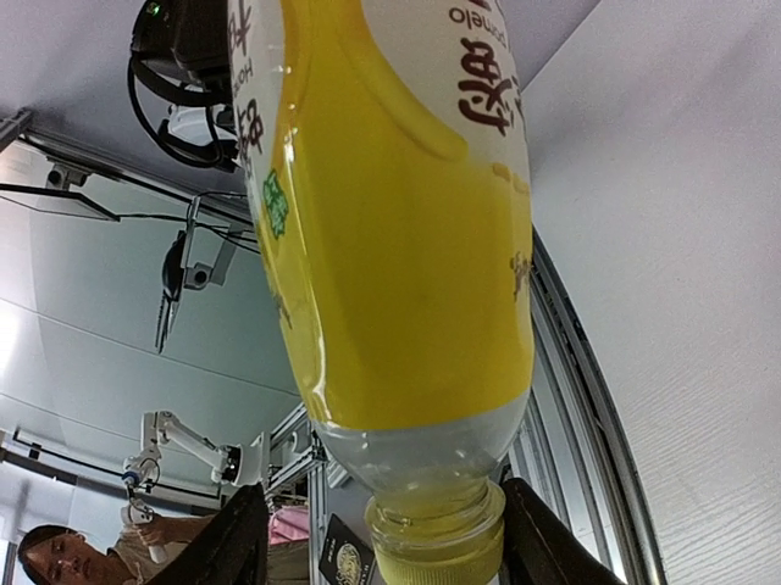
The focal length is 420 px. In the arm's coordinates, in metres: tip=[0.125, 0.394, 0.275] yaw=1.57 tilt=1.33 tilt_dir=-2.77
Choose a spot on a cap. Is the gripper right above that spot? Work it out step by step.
Cap: at (438, 563)
Going straight down, the gripper lands at: (708, 491)
Error right in the picture: about 0.016 m (measured in the arm's xy plane; from this camera angle, the point appears left of the landing spot)
Error up in the picture: about -0.015 m
Picture right, in the arm's axes = (cos(yaw), sin(yaw)) = (cos(1.57), sin(1.57)) = (0.001, 1.000)
Picture up, in the arm's axes = (-sin(yaw), cos(yaw)) = (-1.000, 0.001)
Move = error right * picture right + error up * picture up = 0.016 * (0.001, 1.000) + (-0.015) * (-1.000, 0.001) = (0.015, 0.016) m
Goal = tip + move = (0.125, 0.394) + (0.015, 0.016) = (0.140, 0.410) m
Distance to move = sqrt(0.015^2 + 0.016^2) = 0.022 m
Lined up (within 0.02 m)? 0.022 >= 0.02, so no
